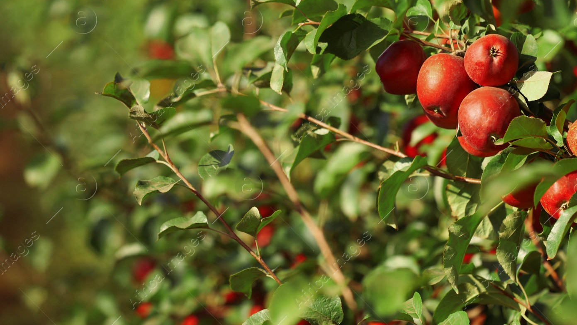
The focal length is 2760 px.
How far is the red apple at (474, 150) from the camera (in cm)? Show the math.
Opposite edges: (456, 137), (495, 154)
Physical size ≈ 4.1 cm
Apparent size = √((495 - 456)² + (154 - 137)²) = 43 px
Depth = focal length × physical size / apparent size = 2760 × 4.1 / 43 = 263.2 cm
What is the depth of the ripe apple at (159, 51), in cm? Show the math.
Opposite edges: (147, 50), (173, 50)
Physical size ≈ 7.3 cm
Apparent size = 173 - 147 = 26 px
Depth = focal length × physical size / apparent size = 2760 × 7.3 / 26 = 774.9 cm
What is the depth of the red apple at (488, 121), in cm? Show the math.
Opposite edges: (487, 86), (487, 156)
Physical size ≈ 6.5 cm
Apparent size = 156 - 86 = 70 px
Depth = focal length × physical size / apparent size = 2760 × 6.5 / 70 = 256.3 cm
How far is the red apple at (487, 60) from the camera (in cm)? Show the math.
Opposite edges: (463, 60), (518, 60)
Physical size ≈ 5.2 cm
Apparent size = 518 - 463 = 55 px
Depth = focal length × physical size / apparent size = 2760 × 5.2 / 55 = 260.9 cm
